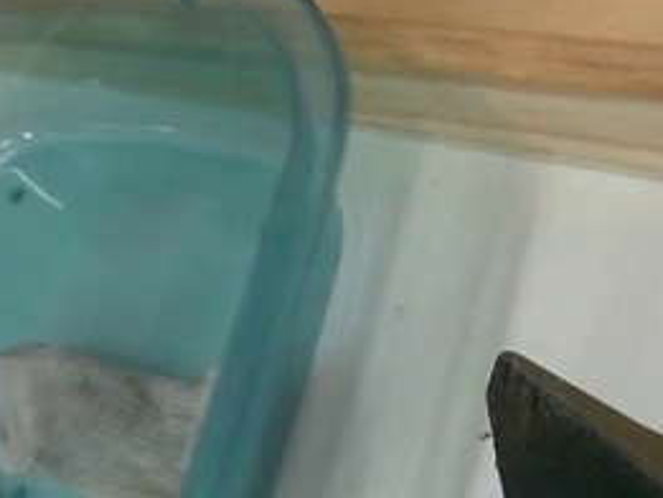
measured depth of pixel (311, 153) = 0.272 meters
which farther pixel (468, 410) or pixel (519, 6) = pixel (519, 6)
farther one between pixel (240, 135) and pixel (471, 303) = pixel (240, 135)
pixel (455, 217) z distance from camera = 0.342 meters
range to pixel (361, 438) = 0.321 meters
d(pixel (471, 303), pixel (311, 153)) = 0.086 meters
